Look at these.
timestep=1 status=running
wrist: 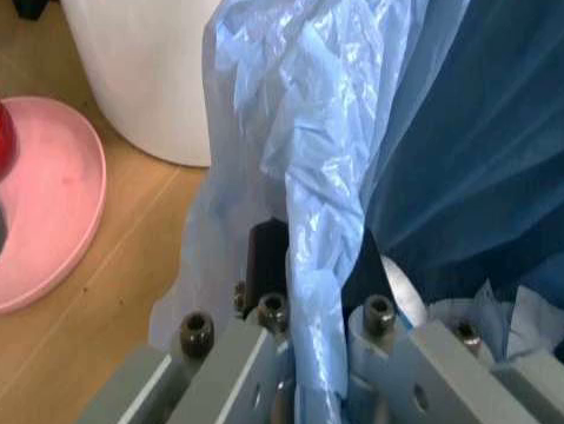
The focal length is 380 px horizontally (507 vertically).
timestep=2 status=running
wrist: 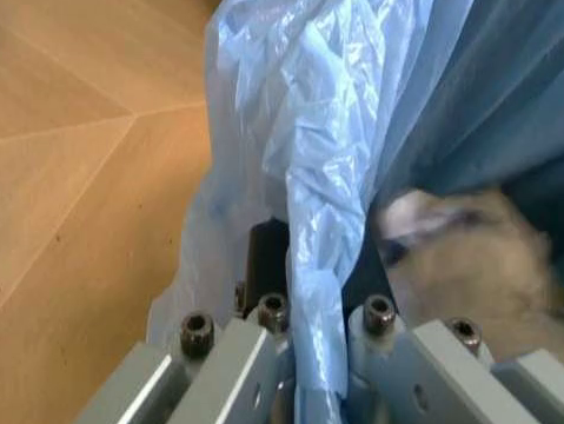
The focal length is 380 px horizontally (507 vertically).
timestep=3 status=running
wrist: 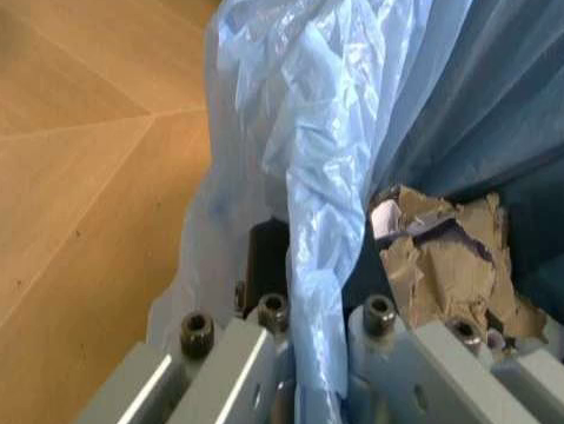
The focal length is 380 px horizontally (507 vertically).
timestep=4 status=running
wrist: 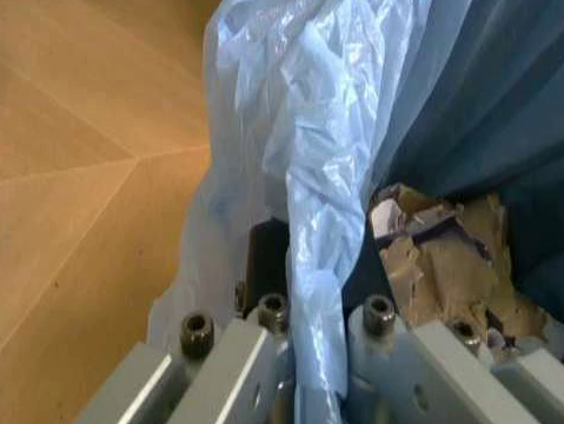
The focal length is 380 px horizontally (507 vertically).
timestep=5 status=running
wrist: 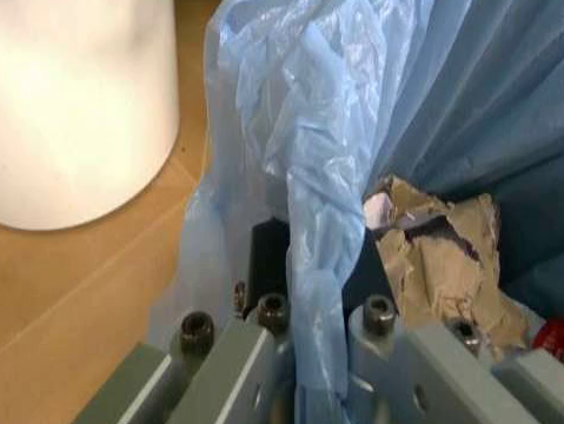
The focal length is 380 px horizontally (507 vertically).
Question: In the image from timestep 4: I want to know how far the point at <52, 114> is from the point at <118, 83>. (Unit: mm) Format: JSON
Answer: {"estimate_mm": 92}

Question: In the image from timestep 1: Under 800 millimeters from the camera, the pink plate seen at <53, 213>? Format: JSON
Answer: {"estimate": true}

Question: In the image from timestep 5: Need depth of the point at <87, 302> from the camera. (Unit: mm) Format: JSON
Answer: {"estimate_mm": 467}

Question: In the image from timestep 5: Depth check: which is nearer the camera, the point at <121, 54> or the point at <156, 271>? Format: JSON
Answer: {"estimate": "point at <121, 54>"}

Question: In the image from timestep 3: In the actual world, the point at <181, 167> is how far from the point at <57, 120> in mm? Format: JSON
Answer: {"estimate_mm": 160}

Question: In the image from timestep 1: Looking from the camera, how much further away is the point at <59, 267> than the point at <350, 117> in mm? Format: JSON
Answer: {"estimate_mm": 264}

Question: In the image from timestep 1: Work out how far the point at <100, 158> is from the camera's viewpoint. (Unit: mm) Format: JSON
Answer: {"estimate_mm": 426}

